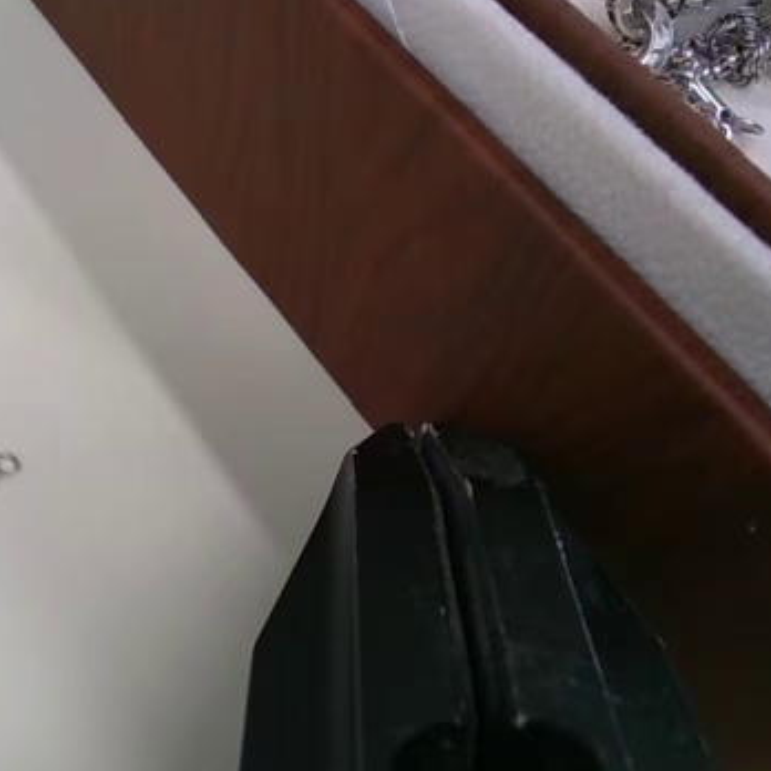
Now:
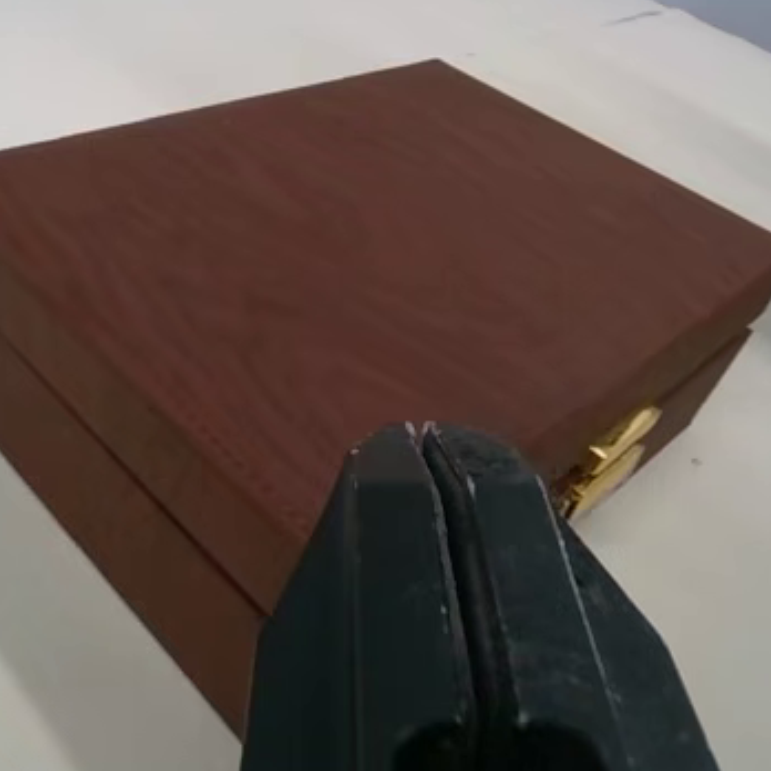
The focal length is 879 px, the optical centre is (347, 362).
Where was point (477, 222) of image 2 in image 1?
out of view
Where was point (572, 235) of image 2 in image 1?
out of view
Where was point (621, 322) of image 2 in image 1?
out of view
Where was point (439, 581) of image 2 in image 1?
on the gripper
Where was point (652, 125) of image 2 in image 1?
out of view
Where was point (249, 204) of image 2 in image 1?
out of view
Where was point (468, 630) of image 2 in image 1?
on the gripper
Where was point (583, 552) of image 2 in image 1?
on the gripper
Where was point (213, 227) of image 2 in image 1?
out of view
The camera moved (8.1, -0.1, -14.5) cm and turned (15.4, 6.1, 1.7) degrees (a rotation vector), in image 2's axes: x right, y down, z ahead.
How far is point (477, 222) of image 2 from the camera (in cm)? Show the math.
In image 1: out of view, so can't triangulate
Estimated depth ≈ 24.6 cm
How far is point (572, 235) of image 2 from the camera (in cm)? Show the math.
In image 1: out of view, so can't triangulate
Estimated depth ≈ 25.0 cm
